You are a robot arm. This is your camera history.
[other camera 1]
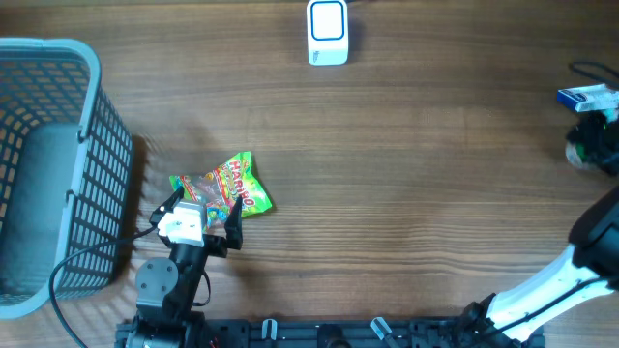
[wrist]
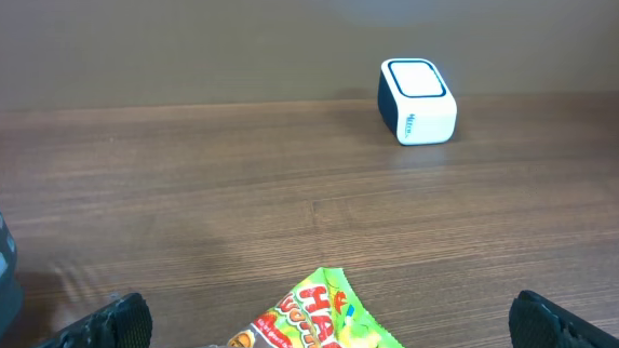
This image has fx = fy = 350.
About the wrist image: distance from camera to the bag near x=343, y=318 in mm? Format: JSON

{"value_mm": 246}

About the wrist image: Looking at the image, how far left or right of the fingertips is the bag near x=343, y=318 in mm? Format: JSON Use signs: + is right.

{"right_mm": 8}

